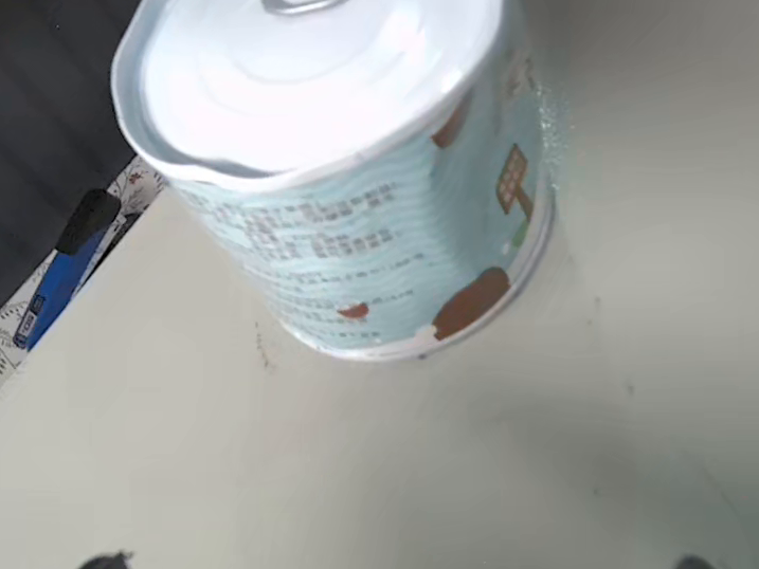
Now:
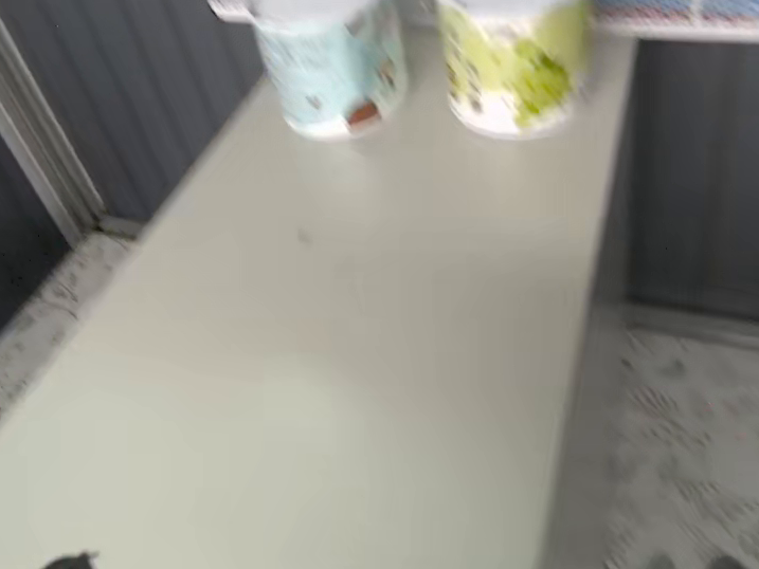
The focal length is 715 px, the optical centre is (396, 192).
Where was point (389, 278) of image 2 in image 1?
out of view
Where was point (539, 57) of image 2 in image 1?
out of view
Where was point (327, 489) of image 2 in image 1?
[732, 216]
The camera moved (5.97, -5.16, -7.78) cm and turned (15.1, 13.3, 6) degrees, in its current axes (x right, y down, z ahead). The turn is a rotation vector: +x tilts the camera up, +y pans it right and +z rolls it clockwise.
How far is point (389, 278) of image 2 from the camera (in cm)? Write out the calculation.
Match in image 1: out of view, so can't triangulate
Depth by eye: about 29.6 cm
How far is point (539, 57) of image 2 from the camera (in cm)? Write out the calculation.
Match in image 1: out of view, so can't triangulate
Depth by eye: about 32.0 cm
